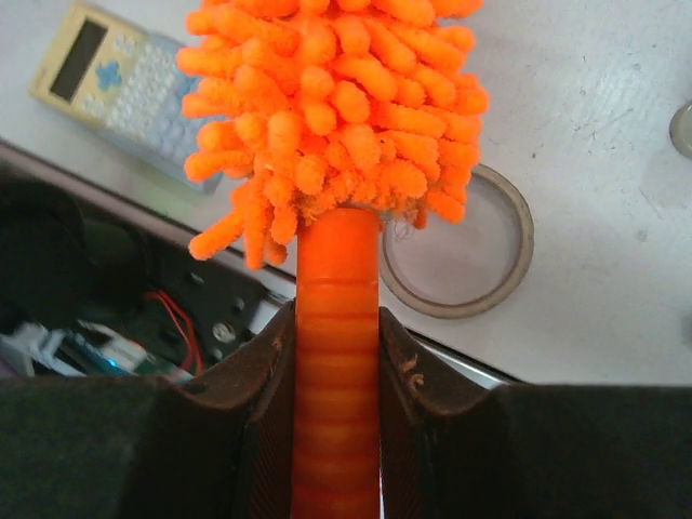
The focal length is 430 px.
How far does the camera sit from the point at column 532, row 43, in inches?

10.1 in from the camera.

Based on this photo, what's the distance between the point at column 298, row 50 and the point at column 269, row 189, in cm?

That's roughly 3.7 cm.

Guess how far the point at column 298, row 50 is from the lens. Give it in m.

Around 0.110 m.

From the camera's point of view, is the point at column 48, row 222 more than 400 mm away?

No

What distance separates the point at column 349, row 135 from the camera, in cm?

Approximately 10.8 cm.

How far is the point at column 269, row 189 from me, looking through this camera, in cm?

11.0 cm or so.

